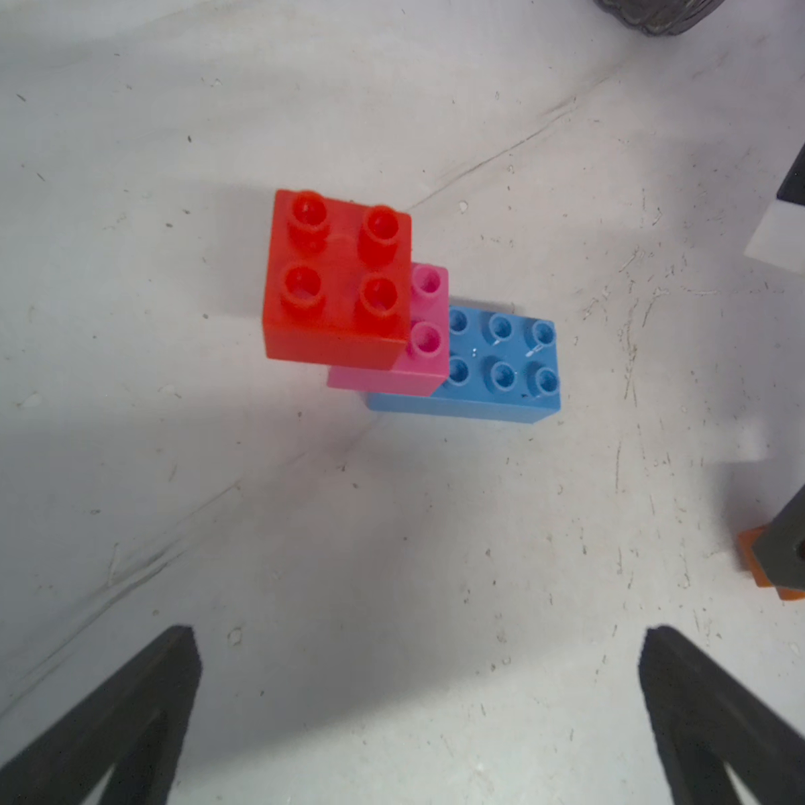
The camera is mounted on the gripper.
The approach-axis offset between the TCP and the pink brick is 4.8 centimetres.
For the fingers to point right at the pink brick, the wrist-cam view says move up.
